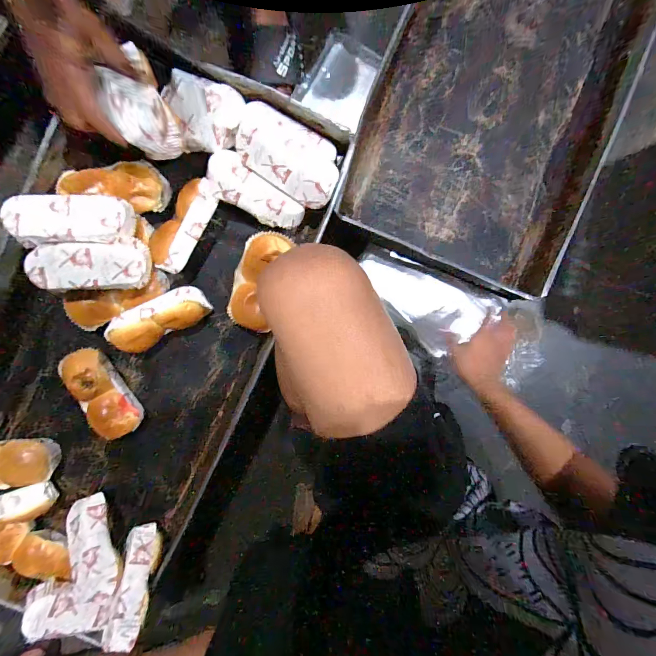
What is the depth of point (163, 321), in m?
0.470
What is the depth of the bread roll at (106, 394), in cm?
51.7
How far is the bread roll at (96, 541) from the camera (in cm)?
50.4
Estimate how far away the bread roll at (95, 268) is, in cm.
45.4
